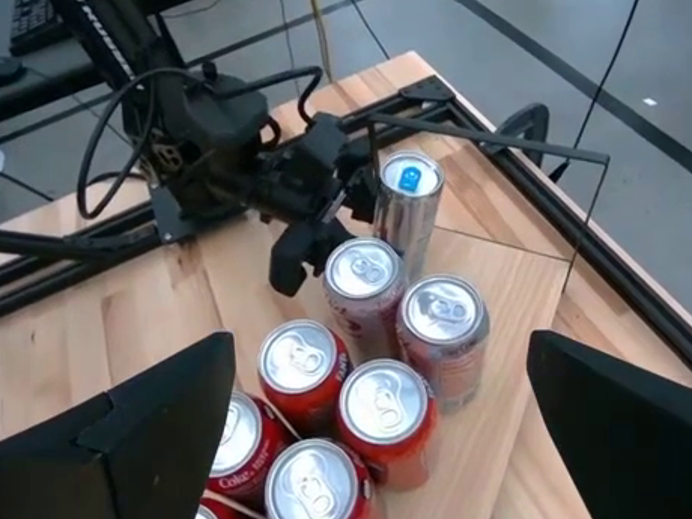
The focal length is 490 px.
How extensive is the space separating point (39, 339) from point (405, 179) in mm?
493

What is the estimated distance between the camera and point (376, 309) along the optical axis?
13.81 inches

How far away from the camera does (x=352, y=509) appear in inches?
10.59

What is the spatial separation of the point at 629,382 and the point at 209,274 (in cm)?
56.4

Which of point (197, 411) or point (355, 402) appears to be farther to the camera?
point (355, 402)

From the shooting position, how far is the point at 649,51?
1.977 meters

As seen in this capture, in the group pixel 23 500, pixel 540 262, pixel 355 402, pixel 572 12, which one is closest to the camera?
pixel 23 500

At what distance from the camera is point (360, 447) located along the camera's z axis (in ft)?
0.959

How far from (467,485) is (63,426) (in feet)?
1.217

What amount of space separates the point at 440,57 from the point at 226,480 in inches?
87.16

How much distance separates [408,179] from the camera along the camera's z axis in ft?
1.283

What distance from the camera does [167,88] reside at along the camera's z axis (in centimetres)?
41.4

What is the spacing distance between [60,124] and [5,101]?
5.641 feet

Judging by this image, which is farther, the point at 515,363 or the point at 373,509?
the point at 515,363

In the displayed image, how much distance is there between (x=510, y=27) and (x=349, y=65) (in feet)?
2.480

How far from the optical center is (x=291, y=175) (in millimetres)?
425

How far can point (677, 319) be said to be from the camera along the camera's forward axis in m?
0.451

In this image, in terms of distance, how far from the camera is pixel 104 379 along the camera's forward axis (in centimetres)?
53.8

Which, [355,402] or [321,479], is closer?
[321,479]

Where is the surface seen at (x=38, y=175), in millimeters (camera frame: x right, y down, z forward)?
(-1360, -373, 2126)

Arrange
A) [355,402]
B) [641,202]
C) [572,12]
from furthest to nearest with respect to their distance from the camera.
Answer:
[572,12] → [641,202] → [355,402]

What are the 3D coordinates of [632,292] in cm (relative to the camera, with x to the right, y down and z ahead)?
(28.1, 3.2, 47.7)

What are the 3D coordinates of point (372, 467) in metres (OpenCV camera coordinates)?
(0.017, 0.133, 0.311)
